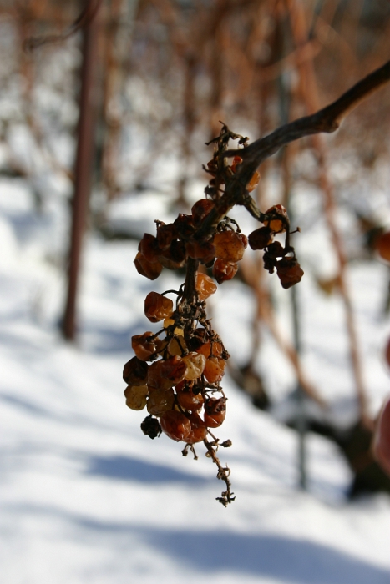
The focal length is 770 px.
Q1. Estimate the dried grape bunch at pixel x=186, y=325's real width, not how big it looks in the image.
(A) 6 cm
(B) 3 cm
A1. (A) 6 cm

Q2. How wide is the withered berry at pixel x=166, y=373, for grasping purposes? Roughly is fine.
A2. 1 cm

